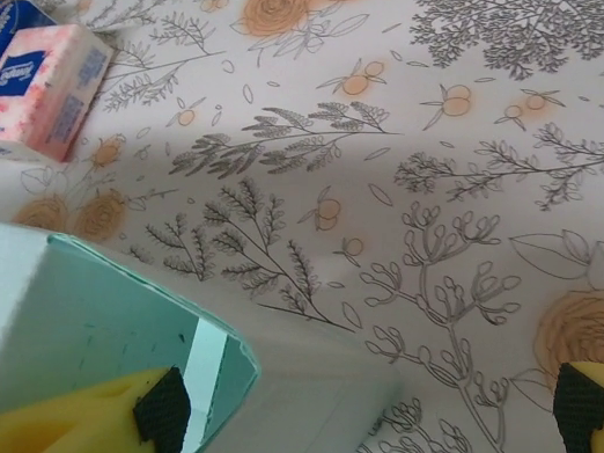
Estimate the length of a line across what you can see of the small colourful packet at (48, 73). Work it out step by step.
Real span ≈ 7.9 cm
Edge pixels: (9, 158), (71, 24)
Span in the image = √((71 - 9)² + (158 - 24)²) = 148 px
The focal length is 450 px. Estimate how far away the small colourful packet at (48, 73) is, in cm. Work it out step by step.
Distance = focal length × real span / span in the image = 450 × 7.9 / 148 = 24.0 cm
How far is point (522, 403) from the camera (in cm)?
13.6
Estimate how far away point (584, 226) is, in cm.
15.1
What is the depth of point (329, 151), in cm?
19.3
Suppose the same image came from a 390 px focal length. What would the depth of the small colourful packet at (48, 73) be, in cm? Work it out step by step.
Distance = focal length × real span / span in the image = 390 × 7.9 / 148 = 20.8 cm
